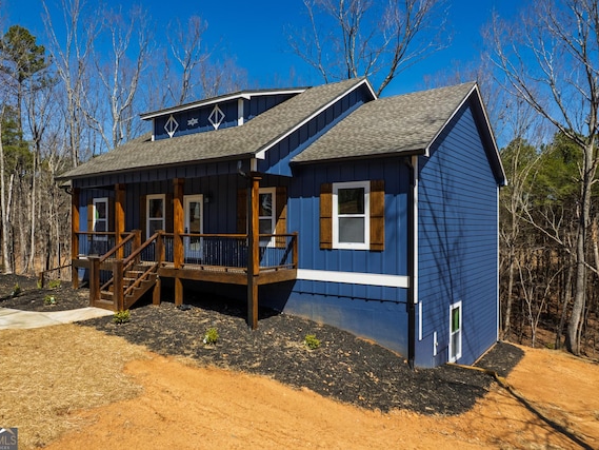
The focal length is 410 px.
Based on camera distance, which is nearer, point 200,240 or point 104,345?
point 104,345

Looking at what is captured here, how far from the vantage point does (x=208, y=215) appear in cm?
1186

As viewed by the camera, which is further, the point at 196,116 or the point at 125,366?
the point at 196,116

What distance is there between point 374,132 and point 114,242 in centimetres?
880

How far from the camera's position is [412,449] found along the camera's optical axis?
5.31m

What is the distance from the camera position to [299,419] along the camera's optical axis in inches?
220

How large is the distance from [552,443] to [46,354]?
810cm

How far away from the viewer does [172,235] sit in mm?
10282

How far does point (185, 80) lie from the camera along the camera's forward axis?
27092mm

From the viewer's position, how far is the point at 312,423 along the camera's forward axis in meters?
5.58

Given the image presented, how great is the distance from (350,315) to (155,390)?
4725 millimetres

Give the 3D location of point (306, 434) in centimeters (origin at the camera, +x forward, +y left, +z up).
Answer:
(524, -9, -268)

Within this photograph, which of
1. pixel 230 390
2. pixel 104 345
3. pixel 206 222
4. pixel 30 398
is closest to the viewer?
pixel 30 398

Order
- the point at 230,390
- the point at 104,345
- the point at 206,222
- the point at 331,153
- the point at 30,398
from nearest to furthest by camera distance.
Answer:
the point at 30,398 < the point at 230,390 < the point at 104,345 < the point at 331,153 < the point at 206,222

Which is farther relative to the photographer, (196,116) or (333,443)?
(196,116)

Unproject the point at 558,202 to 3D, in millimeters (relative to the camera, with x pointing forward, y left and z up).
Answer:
(19691, -12230, 1051)

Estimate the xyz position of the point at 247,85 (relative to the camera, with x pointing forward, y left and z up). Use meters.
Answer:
(29.71, 3.78, 10.15)

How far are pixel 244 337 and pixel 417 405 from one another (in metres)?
3.45

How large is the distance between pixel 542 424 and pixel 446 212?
4.90 meters

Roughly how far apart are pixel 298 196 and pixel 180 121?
21.1 ft

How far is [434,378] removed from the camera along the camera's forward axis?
8.11m

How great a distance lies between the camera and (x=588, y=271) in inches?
794

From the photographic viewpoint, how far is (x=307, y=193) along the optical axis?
9.86 meters
